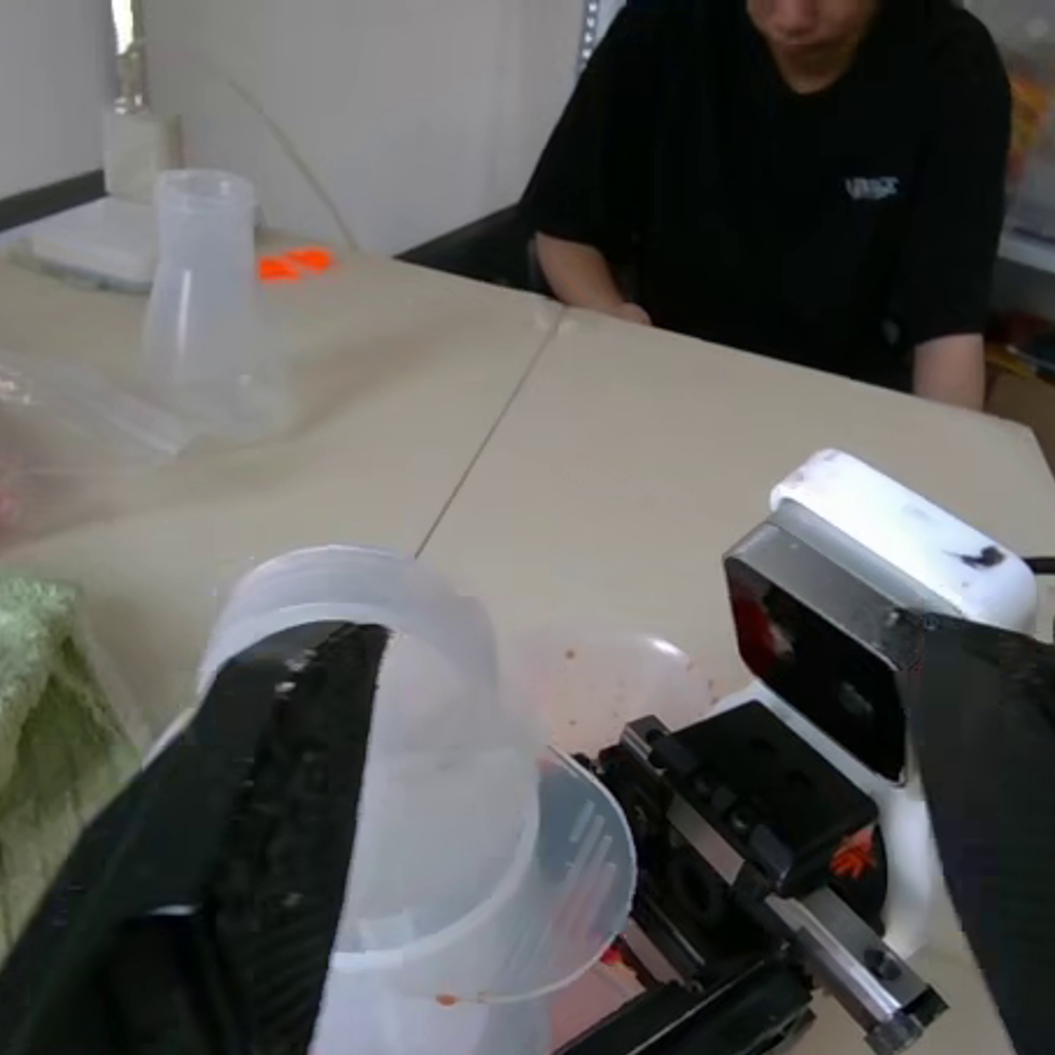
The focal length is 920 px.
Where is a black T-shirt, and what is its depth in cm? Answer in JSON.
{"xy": [818, 231], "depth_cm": 99.9}
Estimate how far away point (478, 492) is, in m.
0.52
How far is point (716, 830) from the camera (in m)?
0.17
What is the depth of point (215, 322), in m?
0.48
